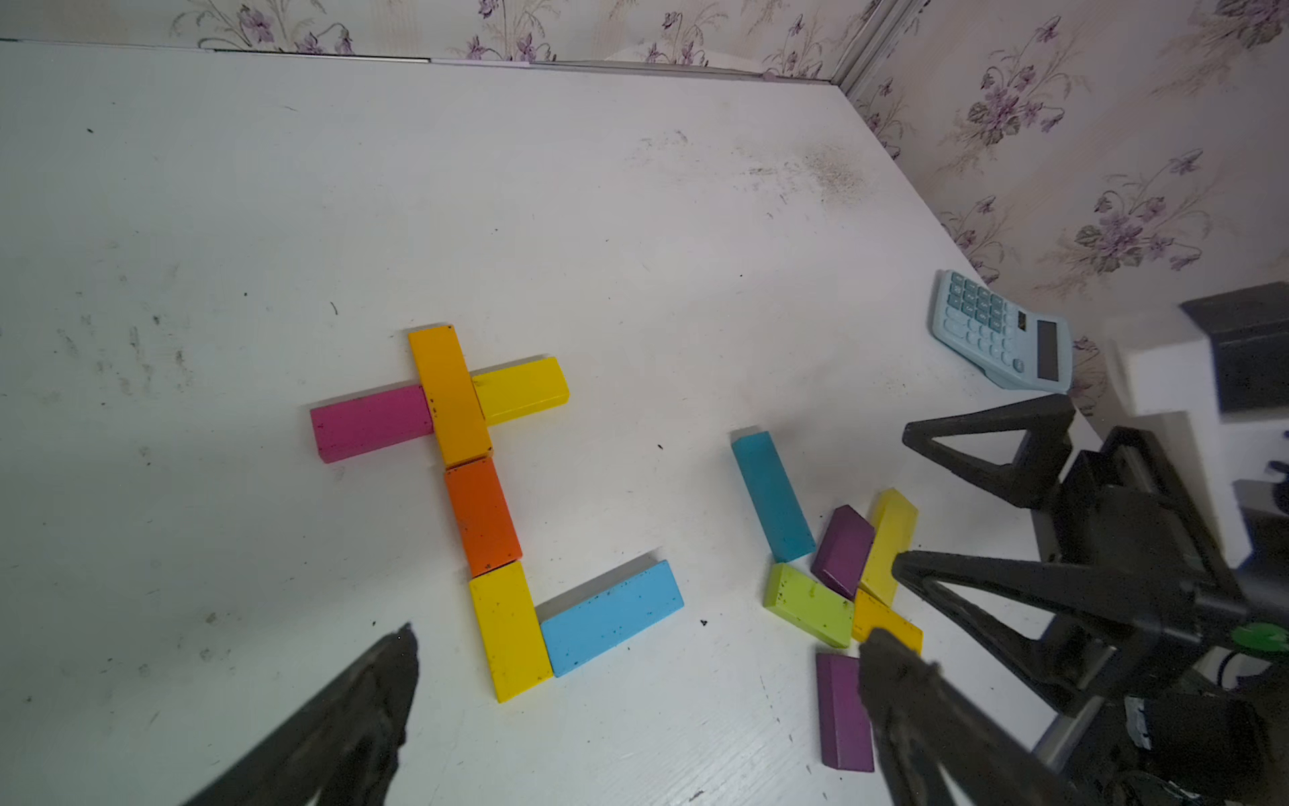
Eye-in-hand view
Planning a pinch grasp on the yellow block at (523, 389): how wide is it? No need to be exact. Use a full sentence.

In reality, the yellow block at (523, 389) is 3 cm wide.

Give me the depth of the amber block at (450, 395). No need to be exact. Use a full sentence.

The z-distance from the camera to the amber block at (450, 395) is 29 cm.

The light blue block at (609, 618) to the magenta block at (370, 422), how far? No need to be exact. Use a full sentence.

Between the light blue block at (609, 618) and the magenta block at (370, 422), the distance is 18 cm.

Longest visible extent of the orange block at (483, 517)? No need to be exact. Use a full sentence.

Along its longest axis, the orange block at (483, 517) measures 6 cm.

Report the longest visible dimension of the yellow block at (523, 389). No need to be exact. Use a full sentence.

The span of the yellow block at (523, 389) along its longest direction is 6 cm.

